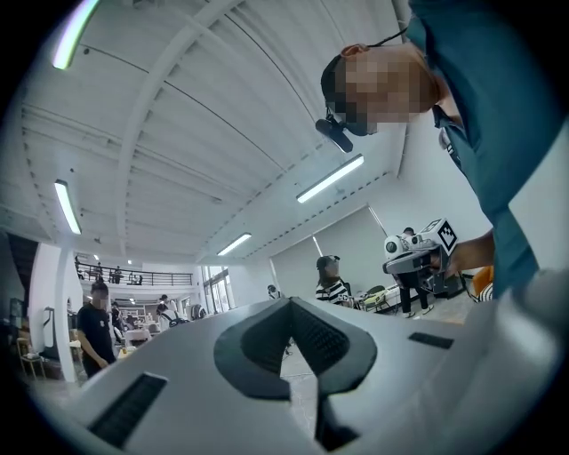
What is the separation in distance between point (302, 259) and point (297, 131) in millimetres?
3155

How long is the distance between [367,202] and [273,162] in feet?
8.29

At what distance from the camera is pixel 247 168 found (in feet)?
5.36

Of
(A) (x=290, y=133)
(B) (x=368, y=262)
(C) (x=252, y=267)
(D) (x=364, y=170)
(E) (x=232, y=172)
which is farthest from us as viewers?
(C) (x=252, y=267)

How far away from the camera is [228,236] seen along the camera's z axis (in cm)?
300.1

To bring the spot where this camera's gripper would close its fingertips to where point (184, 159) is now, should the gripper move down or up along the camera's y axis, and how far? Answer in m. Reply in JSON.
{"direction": "up", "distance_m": 0.845}

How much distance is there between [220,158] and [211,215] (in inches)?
45.23

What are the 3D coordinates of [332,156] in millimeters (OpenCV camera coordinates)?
(714, -1129, 1854)

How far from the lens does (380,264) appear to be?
272.4cm

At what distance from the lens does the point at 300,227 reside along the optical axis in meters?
3.80

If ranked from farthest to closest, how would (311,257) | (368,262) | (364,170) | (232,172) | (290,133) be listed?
(311,257) > (368,262) > (364,170) > (232,172) > (290,133)

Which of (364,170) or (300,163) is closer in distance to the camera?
(300,163)

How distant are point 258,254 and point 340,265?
8.828ft

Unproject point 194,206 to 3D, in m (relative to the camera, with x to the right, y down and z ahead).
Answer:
(-1.462, -0.366, 1.851)

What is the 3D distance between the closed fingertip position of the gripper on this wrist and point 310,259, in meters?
3.67

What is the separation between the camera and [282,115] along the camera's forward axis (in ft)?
3.73

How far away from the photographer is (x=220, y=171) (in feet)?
5.03

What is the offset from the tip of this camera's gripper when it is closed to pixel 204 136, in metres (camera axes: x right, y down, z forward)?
(-0.853, -1.010, 0.962)

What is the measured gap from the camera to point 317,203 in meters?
3.03

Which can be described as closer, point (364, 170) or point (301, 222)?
point (364, 170)

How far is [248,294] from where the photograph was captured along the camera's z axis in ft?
14.57

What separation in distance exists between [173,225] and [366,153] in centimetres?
367.8

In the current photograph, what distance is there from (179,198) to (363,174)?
3.37m

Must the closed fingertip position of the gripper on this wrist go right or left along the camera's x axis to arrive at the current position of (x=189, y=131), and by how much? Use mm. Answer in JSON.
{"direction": "left", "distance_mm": 960}

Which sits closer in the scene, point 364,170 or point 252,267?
point 364,170

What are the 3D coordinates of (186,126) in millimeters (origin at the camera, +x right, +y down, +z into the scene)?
(-965, -993, 908)

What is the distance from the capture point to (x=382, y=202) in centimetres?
276.2
